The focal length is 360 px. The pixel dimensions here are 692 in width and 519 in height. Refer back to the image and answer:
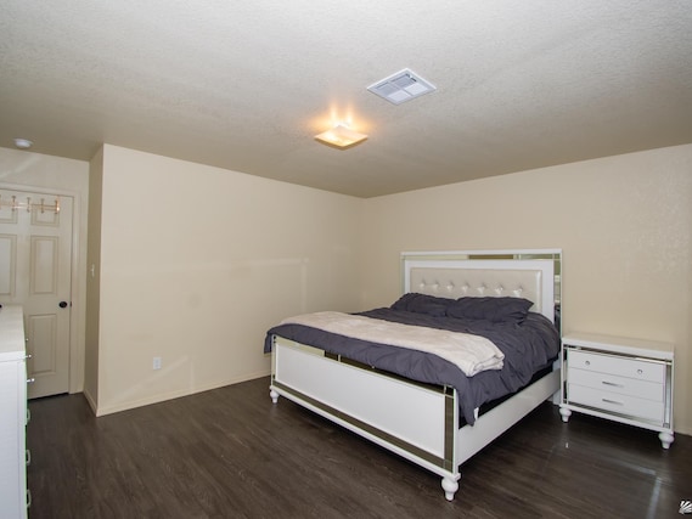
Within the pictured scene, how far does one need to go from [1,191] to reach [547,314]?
546 cm

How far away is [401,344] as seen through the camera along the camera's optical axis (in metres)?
2.57

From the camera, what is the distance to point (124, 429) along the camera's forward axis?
295 centimetres

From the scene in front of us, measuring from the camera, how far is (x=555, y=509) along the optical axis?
2.04m

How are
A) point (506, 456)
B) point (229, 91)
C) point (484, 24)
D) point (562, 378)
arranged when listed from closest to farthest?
1. point (484, 24)
2. point (229, 91)
3. point (506, 456)
4. point (562, 378)

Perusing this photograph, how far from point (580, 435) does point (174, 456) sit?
3.18 m

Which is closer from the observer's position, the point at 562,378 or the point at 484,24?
the point at 484,24

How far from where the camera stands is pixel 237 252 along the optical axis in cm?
414

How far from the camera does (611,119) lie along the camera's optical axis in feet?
8.19

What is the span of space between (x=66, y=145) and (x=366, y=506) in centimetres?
379

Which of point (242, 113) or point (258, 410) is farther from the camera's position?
point (258, 410)

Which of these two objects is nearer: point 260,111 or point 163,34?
point 163,34

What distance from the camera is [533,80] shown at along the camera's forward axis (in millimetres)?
1998

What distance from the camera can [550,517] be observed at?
1978mm

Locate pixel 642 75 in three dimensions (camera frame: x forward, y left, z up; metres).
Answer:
(1.92, -1.60, 0.99)

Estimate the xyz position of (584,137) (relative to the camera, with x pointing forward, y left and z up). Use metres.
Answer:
(2.86, -1.91, 0.97)

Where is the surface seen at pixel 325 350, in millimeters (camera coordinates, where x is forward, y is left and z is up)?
(3019, 174, -766)

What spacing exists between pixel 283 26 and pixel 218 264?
2.87 meters

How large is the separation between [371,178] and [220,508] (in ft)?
11.2

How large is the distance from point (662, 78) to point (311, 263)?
3.83m

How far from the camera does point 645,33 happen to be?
1572 millimetres

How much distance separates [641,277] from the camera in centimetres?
316

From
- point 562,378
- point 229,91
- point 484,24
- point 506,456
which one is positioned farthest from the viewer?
point 562,378
